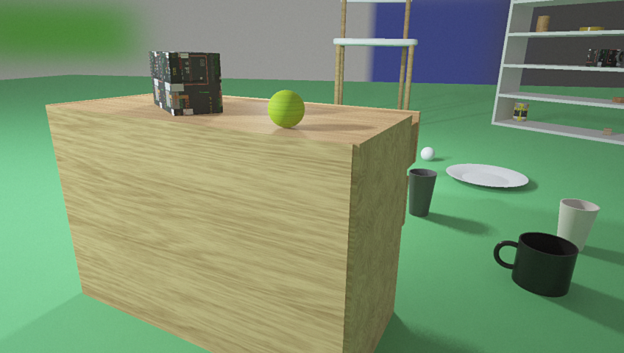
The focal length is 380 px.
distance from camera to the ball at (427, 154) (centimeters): 144.3
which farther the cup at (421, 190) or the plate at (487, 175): plate
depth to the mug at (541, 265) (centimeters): 64.7
